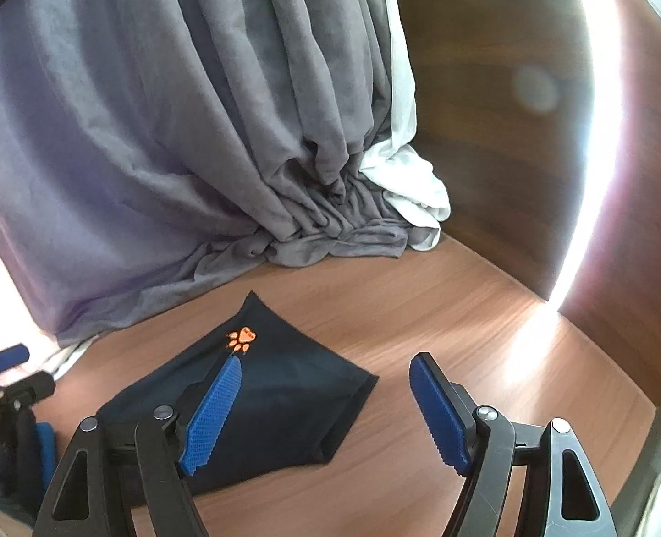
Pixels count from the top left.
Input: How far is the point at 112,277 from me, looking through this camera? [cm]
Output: About 36.3 cm
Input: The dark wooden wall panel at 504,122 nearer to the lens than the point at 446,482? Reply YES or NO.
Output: NO
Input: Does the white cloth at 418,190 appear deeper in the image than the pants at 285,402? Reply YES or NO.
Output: YES
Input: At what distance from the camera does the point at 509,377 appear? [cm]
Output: About 25.4 cm
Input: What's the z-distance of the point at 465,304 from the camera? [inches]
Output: About 13.9 in
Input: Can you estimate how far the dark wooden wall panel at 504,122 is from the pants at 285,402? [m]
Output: About 0.427 m
